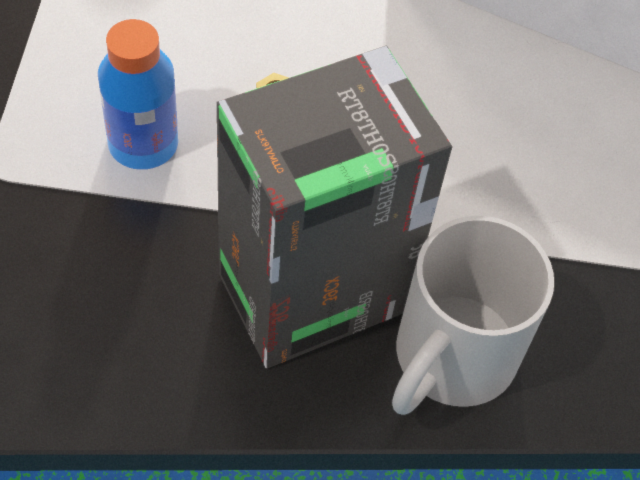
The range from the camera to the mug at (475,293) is seventy centimetres.
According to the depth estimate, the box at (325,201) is fifty-five centimetres from the camera.
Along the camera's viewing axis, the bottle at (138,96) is sixty-nine centimetres out.
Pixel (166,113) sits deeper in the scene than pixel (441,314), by eleven centimetres.
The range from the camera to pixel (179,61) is eighty centimetres.
